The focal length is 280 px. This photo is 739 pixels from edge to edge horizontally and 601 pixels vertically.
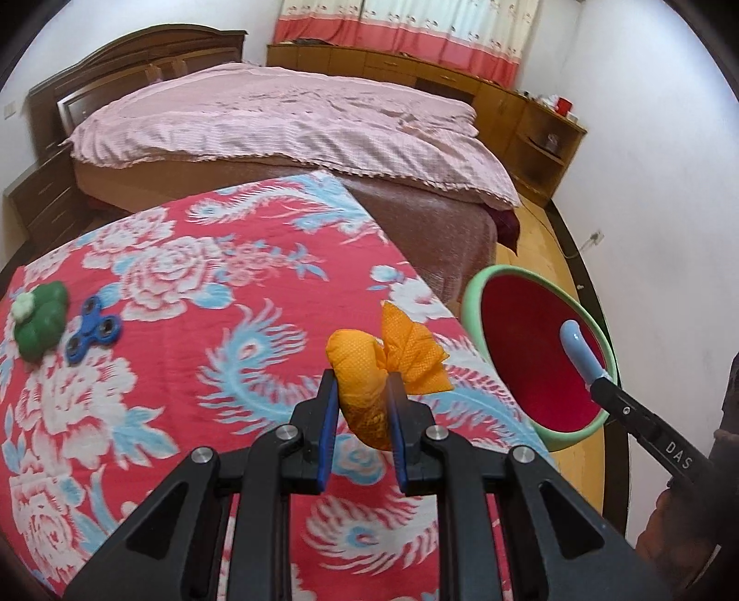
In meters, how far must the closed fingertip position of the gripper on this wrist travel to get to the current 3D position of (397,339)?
0.024

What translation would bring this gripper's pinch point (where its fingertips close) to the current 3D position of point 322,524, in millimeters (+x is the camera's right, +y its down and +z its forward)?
(-26, 95, 1)

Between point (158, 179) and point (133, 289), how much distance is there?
2.559ft

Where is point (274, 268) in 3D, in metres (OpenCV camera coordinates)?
(-0.084, -0.034, 0.252)

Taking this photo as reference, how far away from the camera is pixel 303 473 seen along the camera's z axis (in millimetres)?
63

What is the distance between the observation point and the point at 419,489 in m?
0.062

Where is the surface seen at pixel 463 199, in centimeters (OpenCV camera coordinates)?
(22.6, -24.8, 59.9)

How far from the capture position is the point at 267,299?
0.228 m

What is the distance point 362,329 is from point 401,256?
0.105m

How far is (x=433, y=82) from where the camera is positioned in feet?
6.764

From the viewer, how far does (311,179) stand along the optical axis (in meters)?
0.370

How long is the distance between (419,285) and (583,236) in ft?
5.672

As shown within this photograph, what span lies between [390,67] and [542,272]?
2364 millimetres

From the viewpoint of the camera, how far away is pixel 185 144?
0.627 meters

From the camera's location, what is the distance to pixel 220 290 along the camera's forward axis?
0.739 ft

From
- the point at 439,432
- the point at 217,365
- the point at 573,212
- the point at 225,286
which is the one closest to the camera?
the point at 439,432

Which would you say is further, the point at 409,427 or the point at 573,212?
the point at 573,212

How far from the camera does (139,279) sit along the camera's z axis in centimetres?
21.4

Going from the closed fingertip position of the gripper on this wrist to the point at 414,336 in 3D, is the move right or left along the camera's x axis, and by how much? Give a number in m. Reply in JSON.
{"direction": "right", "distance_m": 0.024}

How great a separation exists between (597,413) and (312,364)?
1.074 feet

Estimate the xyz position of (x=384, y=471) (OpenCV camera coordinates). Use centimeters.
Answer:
(1.1, 10.5, 15.9)

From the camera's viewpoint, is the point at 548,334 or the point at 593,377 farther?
the point at 548,334

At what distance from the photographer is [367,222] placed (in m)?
0.320

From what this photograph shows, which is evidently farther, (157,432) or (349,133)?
(349,133)

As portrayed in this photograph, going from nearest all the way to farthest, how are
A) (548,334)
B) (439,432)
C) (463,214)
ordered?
(439,432) → (548,334) → (463,214)

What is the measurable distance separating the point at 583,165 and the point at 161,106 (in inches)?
101.12

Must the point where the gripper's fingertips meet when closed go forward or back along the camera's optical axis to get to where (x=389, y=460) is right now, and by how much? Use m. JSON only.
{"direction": "forward", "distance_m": 0.034}
